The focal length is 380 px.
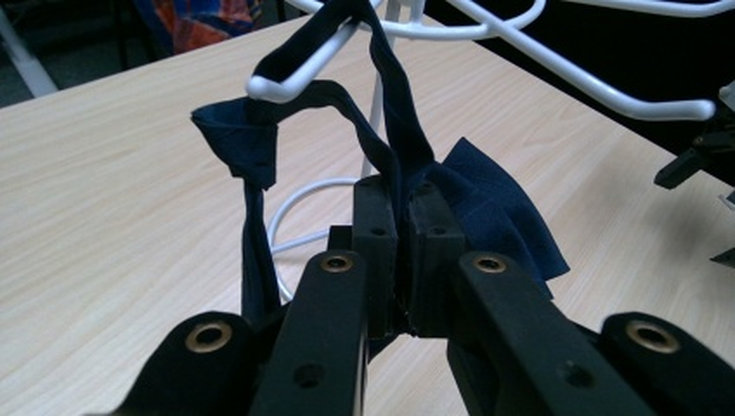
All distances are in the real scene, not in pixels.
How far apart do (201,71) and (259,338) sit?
0.424 meters

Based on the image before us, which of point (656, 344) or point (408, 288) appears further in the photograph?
point (408, 288)

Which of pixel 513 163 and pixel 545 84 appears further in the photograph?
pixel 545 84

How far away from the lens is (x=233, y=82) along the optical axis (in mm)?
412

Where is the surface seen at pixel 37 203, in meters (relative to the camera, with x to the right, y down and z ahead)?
(-0.253, -0.004, 0.285)

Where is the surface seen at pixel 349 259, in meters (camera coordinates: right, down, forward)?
(-0.004, 0.010, 0.078)

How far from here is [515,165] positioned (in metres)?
0.389

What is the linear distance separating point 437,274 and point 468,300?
1.4 centimetres

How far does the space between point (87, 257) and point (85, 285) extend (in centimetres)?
2.2

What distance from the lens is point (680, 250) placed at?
1.145ft

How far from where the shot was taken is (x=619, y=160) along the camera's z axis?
0.421 m

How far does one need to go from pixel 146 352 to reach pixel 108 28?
6.246 ft

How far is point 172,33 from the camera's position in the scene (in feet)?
3.160

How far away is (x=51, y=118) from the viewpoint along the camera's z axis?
1.120 ft

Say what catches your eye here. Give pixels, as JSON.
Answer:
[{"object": "dark blue cloth", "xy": [498, 215]}]

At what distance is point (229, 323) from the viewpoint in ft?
0.209

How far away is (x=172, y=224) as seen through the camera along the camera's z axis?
290 mm

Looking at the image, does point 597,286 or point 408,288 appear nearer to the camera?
point 408,288
